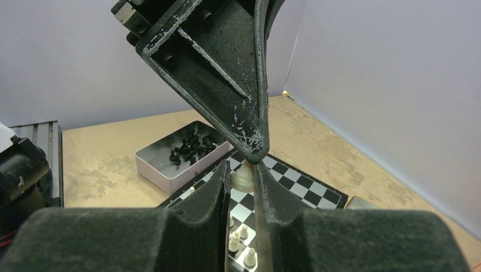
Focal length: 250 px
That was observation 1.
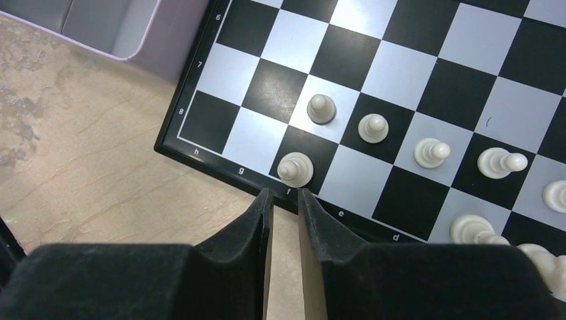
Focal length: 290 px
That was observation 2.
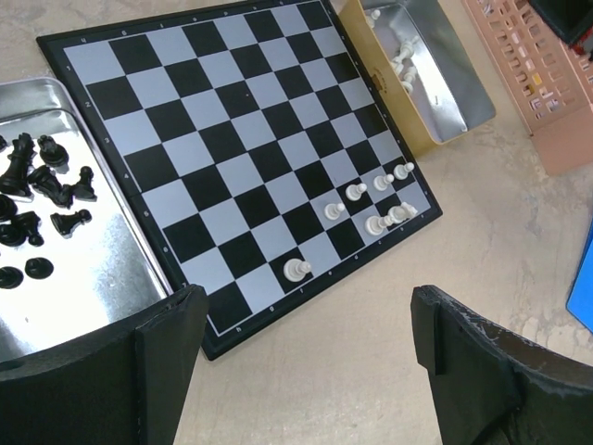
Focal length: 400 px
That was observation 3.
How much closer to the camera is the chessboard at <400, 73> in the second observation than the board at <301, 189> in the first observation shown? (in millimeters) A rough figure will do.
366 mm
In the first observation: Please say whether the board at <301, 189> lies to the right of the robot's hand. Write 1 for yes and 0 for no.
1
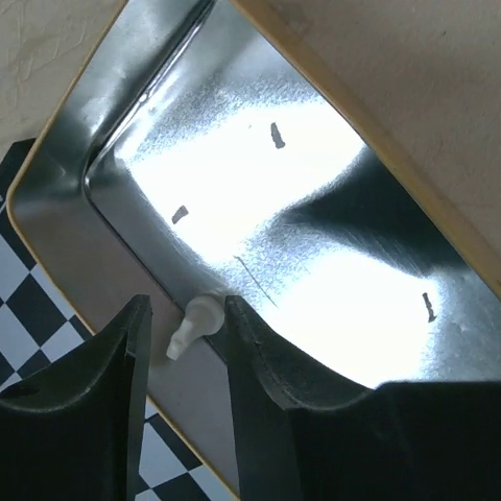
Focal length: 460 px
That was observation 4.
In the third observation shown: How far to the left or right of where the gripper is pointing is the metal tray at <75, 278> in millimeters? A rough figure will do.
183 mm to the left
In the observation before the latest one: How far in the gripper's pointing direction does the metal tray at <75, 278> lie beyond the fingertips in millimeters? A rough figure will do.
~86 mm
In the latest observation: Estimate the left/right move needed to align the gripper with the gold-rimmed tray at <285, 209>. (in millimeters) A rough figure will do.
37 mm to the right
